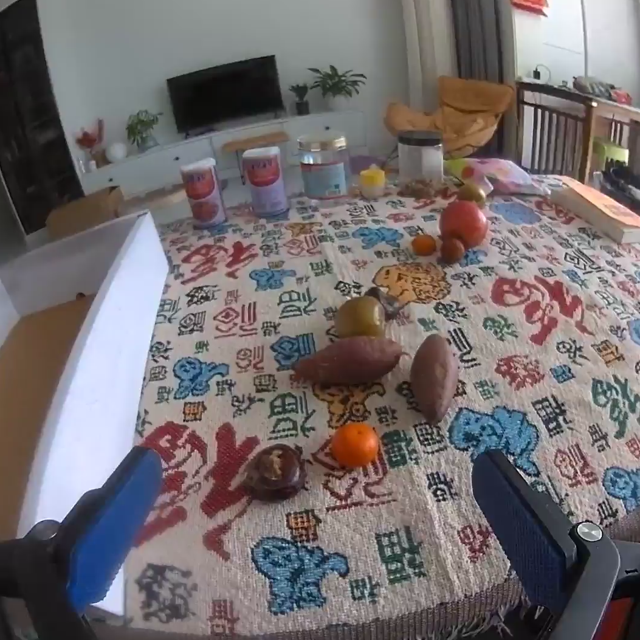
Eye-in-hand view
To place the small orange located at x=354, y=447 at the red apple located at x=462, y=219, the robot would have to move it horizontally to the right in the image.
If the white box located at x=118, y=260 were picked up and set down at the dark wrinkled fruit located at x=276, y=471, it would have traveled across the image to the right.
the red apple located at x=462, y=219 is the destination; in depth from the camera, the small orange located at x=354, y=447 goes farther
